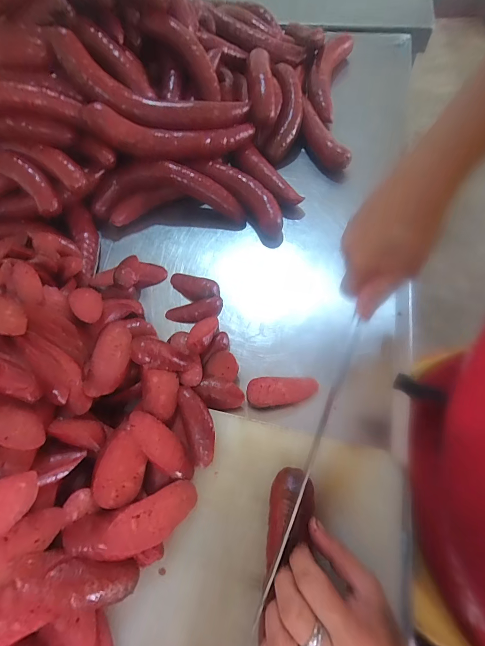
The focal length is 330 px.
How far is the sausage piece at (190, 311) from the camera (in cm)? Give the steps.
Edges: (166, 318), (222, 301)
Physical size ≈ 7.9 cm
Apparent size = √((222 − 166)² + (318 − 301)²) = 59 px
Depth = focal length × physical size ÷ apparent size = 330 × 7.9 ÷ 59 = 44.2 cm
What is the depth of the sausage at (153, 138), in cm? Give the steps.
Edges: (81, 114), (251, 138)
Physical size ≈ 26.3 cm
Apparent size = √((251 − 81)² + (138 − 114)²) = 172 px
Depth = focal length × physical size ÷ apparent size = 330 × 26.3 ÷ 172 = 50.5 cm
